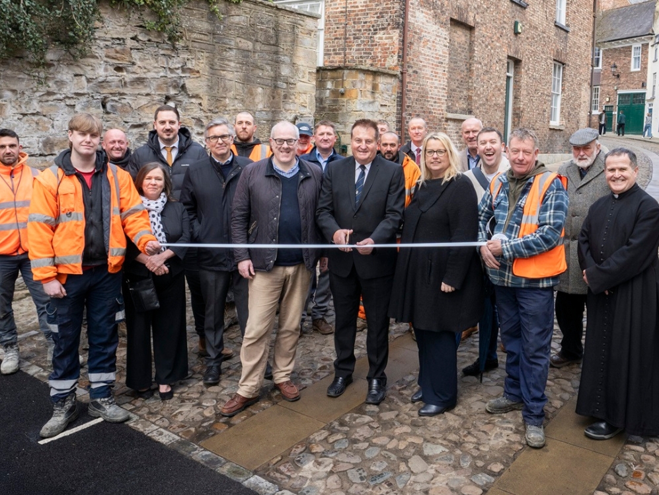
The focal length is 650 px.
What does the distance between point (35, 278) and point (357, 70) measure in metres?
7.97

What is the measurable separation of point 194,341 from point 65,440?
6.73ft

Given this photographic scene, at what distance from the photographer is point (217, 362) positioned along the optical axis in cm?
536

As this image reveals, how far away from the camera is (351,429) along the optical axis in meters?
4.38

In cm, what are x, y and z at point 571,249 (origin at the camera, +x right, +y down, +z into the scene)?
(187, 2, 490)

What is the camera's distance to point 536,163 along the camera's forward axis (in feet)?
14.0

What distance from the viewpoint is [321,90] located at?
11447 mm

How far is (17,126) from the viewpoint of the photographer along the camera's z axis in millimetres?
7038

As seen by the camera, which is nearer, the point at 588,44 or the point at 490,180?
the point at 490,180

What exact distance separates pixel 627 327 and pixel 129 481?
3106 millimetres

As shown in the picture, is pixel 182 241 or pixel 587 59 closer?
pixel 182 241

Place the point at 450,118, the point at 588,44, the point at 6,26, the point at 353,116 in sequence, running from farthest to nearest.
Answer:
the point at 588,44 > the point at 450,118 > the point at 353,116 > the point at 6,26

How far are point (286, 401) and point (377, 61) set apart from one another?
9891 millimetres

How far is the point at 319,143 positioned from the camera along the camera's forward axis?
22.4 ft

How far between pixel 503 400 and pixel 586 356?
706 mm

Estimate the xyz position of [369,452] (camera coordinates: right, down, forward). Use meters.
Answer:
(0.25, 1.28, 4.07)

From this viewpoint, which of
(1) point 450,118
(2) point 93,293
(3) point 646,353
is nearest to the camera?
(3) point 646,353

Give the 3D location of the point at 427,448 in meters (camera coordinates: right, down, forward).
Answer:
(0.62, 1.27, 4.08)

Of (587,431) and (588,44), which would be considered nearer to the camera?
(587,431)

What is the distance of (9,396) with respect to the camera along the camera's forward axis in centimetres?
506

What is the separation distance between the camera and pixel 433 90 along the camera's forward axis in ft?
46.8

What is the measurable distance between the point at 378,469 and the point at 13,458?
2.23 meters

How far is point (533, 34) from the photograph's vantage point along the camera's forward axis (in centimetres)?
1840
